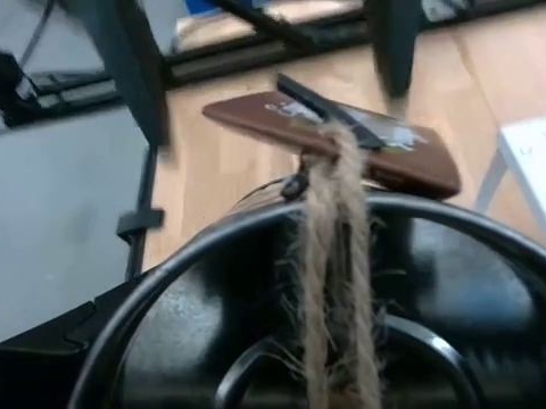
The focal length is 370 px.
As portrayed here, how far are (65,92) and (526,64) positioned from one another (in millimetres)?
675

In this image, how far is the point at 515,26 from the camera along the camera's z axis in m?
0.480

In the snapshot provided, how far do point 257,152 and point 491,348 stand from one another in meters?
0.409

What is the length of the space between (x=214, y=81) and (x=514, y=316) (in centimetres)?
55.1

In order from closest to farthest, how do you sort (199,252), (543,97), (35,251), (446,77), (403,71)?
(199,252) < (403,71) < (543,97) < (446,77) < (35,251)

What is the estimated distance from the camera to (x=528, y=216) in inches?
13.67

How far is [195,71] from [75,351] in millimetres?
560

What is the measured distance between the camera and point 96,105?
1.951 feet

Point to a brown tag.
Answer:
[421,165]

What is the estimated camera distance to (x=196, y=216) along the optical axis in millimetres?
440

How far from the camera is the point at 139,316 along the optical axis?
7.5cm

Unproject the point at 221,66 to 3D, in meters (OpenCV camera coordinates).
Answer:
(-0.077, -0.207, 0.555)

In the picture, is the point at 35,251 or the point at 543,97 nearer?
the point at 543,97

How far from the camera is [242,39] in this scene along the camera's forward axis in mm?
567

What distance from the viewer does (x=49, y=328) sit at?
63 millimetres

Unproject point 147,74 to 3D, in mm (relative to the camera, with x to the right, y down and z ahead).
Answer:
(-40, -42, 119)

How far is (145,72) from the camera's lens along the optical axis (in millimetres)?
118
